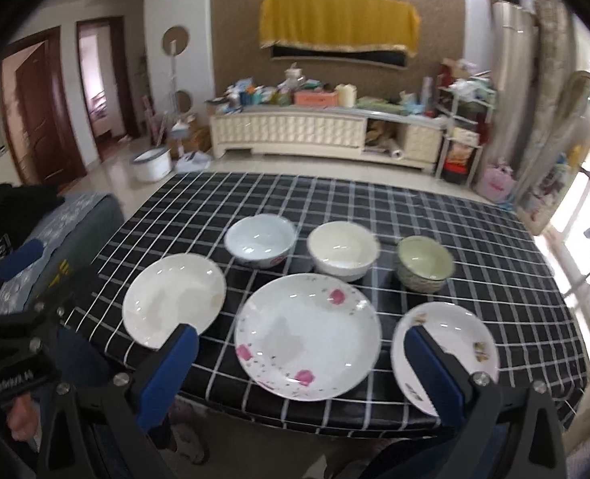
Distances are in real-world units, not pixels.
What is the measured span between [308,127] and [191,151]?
0.98 meters

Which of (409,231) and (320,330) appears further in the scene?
(409,231)

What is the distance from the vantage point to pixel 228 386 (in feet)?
0.87

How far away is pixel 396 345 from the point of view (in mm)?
274

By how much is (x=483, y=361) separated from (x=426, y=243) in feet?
0.75

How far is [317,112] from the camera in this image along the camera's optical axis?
1540 millimetres

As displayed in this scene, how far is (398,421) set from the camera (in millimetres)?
221

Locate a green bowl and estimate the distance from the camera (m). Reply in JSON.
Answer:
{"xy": [424, 263], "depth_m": 0.400}

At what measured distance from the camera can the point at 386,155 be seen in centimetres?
168.9

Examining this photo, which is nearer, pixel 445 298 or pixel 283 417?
pixel 283 417

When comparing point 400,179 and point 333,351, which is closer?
point 333,351

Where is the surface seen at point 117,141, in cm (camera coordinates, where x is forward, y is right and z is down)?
(297.2, -285.4, -162.2)

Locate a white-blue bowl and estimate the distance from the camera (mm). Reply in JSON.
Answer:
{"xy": [260, 239], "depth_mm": 444}

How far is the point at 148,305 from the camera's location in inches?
13.13

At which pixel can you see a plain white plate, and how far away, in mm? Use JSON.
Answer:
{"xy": [175, 300], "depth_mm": 349}

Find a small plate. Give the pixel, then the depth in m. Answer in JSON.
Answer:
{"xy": [453, 344], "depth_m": 0.289}

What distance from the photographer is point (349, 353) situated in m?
0.29

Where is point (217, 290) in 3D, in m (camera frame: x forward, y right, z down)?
(0.357, -0.119, 0.077)

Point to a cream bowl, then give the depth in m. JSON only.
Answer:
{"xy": [343, 249], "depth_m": 0.429}

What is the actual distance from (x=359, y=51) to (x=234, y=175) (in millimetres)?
1561

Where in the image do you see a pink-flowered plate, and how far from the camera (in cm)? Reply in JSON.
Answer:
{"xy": [308, 336], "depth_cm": 32.0}

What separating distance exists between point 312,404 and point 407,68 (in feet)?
6.98

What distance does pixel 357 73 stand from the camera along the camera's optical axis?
155.9 cm
